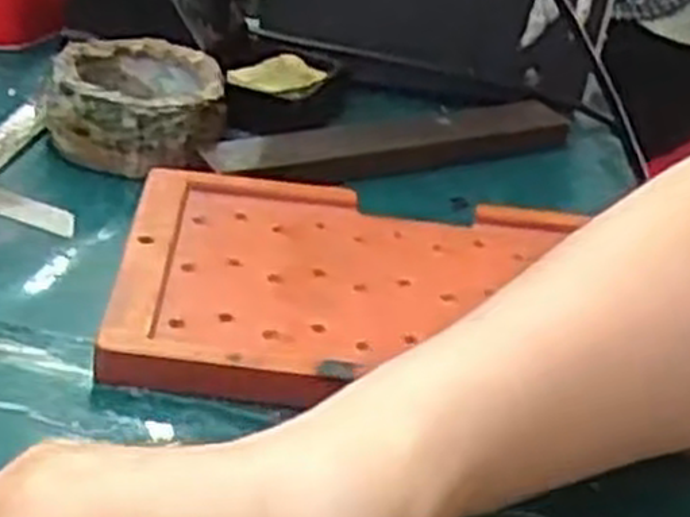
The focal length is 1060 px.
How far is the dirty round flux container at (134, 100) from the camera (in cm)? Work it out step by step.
Opposite edges: (42, 108), (226, 108)
True span ≈ 9.3 cm
Apparent span = 226 − 42 = 184 px
Distance from the camera = focal length × true span ÷ apparent span = 1060 × 9.3 ÷ 184 = 53.6 cm
